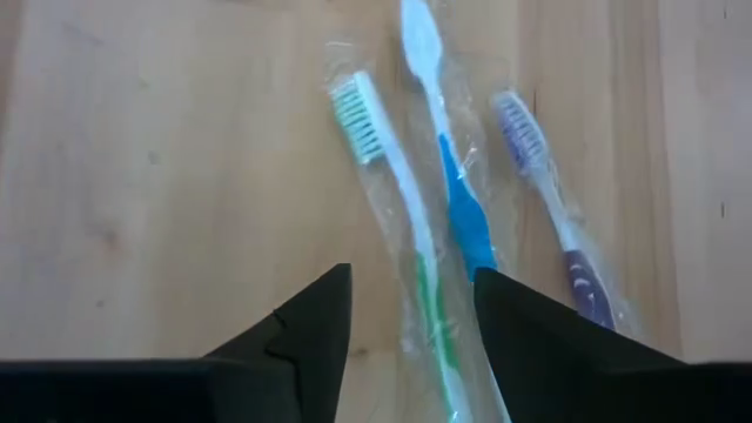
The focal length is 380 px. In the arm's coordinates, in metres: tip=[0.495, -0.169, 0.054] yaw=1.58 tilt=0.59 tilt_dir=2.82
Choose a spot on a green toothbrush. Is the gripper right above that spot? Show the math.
Green toothbrush: pixel (415, 209)
Going straight down, the gripper lands at: (393, 284)
Error right in the picture ≈ 0.007 m
Error up in the picture ≈ 0.026 m
Picture right, in the arm's axes = (cos(yaw), sin(yaw)) = (cos(1.58), sin(1.58)) = (-0.009, 1.000)
Picture up, in the arm's axes = (-sin(yaw), cos(yaw)) = (-1.000, -0.009)
Move = error right · picture right + error up · picture up = 0.007 · (-0.009, 1.000) + 0.026 · (-1.000, -0.009) = (-0.026, 0.007) m
Target = tip + move = (0.495, -0.169) + (-0.026, 0.007) = (0.469, -0.162) m
Distance to move = √((-0.026)² + 0.007²) = 0.027 m
Lined up (within 0.02 m)? 0.027 ≥ 0.02, so no
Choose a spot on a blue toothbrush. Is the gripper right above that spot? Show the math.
Blue toothbrush: pixel (452, 176)
Going straight down, the gripper lands at: (393, 284)
Error right in the picture ≈ 0.020 m
Error up in the picture ≈ 0.038 m
Picture right, in the arm's axes = (cos(yaw), sin(yaw)) = (cos(1.58), sin(1.58)) = (-0.009, 1.000)
Picture up, in the arm's axes = (-sin(yaw), cos(yaw)) = (-1.000, -0.009)
Move = error right · picture right + error up · picture up = 0.020 · (-0.009, 1.000) + 0.038 · (-1.000, -0.009) = (-0.038, 0.020) m
Target = tip + move = (0.495, -0.169) + (-0.038, 0.020) = (0.457, -0.149) m
Distance to move = √((-0.038)² + 0.020²) = 0.043 m
Lined up (within 0.02 m)? 0.043 ≥ 0.02, so no
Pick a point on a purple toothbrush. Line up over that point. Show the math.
Purple toothbrush: pixel (585, 283)
Going straight down, the gripper lands at: (393, 284)
Error right in the picture ≈ 0.074 m
Error up in the picture ≈ 0.000 m
Picture right, in the arm's axes = (cos(yaw), sin(yaw)) = (cos(1.58), sin(1.58)) = (-0.009, 1.000)
Picture up, in the arm's axes = (-sin(yaw), cos(yaw)) = (-1.000, -0.009)
Move = error right · picture right + error up · picture up = 0.074 · (-0.009, 1.000) + 0.000 · (-1.000, -0.009) = (-0.001, 0.074) m
Target = tip + move = (0.495, -0.169) + (-0.001, 0.074) = (0.494, -0.095) m
Distance to move = √((-0.001)² + 0.074²) = 0.074 m
Lined up to begin with (within 0.02 m)? 0.074 ≥ 0.02, so no
